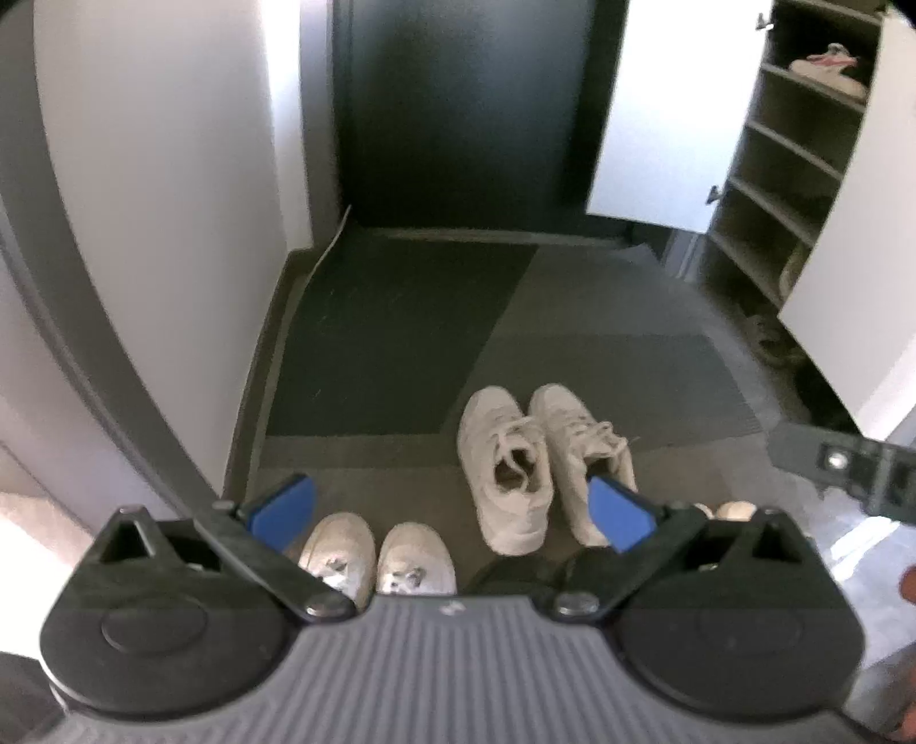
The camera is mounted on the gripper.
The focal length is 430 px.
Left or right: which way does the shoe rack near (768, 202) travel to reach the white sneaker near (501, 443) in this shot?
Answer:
left
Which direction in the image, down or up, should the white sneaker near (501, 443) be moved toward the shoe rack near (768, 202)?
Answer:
up
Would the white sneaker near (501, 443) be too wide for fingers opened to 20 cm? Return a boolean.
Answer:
False
